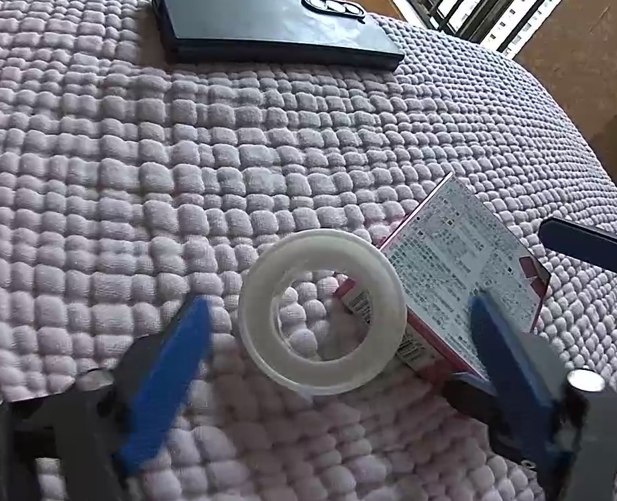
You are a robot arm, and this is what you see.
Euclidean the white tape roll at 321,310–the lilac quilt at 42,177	11 centimetres.
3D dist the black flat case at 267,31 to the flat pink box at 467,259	15 centimetres.
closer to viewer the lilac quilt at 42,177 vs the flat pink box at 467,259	The lilac quilt.
